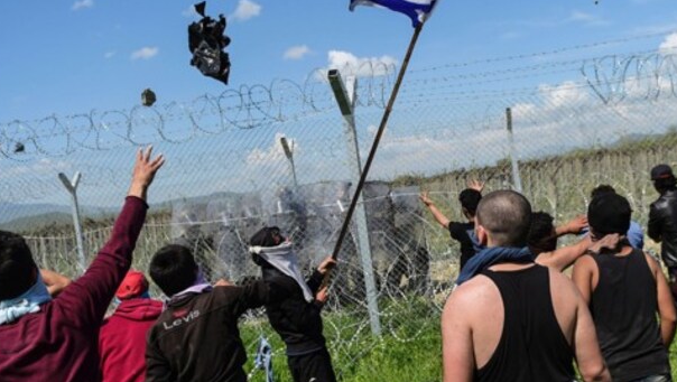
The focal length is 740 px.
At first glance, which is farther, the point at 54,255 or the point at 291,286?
the point at 54,255

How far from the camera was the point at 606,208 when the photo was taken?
134 inches

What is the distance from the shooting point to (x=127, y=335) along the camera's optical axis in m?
3.81

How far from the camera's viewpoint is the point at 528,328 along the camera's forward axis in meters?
2.48

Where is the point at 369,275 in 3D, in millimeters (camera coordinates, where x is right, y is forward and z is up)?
(260, 6205, -705)

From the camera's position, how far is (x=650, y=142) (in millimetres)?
10629

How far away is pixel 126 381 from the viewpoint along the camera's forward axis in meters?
3.76

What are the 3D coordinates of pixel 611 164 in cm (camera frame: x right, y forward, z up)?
(426, 1132, 42)

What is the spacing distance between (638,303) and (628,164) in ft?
27.5

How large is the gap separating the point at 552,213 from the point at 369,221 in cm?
209

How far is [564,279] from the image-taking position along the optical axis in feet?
8.53

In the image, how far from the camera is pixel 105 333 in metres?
3.82

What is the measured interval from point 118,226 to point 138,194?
0.13 metres

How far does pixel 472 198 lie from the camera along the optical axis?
5.43m

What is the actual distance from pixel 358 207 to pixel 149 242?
135 inches

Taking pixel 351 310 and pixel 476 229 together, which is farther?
pixel 351 310

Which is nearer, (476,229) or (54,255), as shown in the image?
(476,229)

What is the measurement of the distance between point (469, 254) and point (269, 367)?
5.44 feet

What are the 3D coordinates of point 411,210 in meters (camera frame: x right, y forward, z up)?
(0.84, 8.39, -0.22)

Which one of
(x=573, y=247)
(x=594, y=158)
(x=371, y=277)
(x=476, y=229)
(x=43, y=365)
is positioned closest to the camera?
(x=43, y=365)

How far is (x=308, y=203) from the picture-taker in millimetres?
8659

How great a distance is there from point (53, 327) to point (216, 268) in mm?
6577

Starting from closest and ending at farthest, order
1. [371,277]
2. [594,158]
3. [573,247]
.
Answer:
[573,247], [371,277], [594,158]
